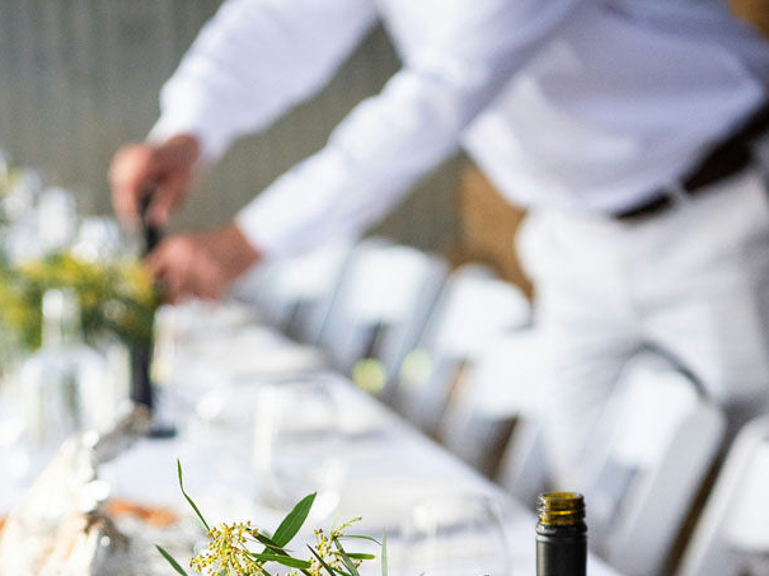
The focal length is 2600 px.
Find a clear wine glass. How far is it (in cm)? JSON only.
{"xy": [435, 570], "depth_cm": 181.4}
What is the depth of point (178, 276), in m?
3.052
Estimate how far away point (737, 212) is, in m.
3.176
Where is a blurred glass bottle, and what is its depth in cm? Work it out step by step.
Pixel: (62, 383)
Edge pixels: (33, 476), (75, 291)
Size in pixels = √((75 - 33)² + (476 - 291)²) = 190 px
True size ≈ 21.0 cm
Distance = focal length · true size / size in pixels = 2600 · 21.0 / 190 = 287.4 cm
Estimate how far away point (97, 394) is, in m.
2.931
